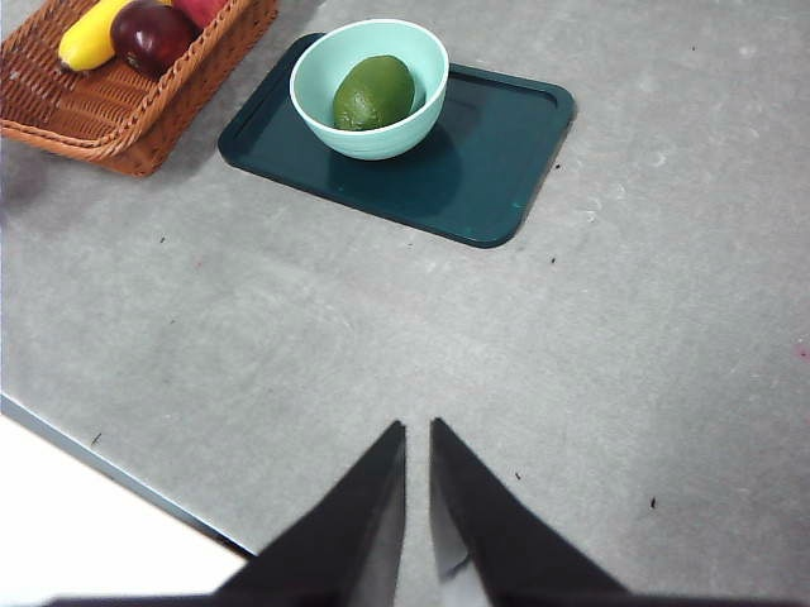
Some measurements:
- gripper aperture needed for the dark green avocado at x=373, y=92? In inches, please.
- About 2.3 in.
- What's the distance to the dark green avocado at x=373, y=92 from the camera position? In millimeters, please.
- About 410 mm.
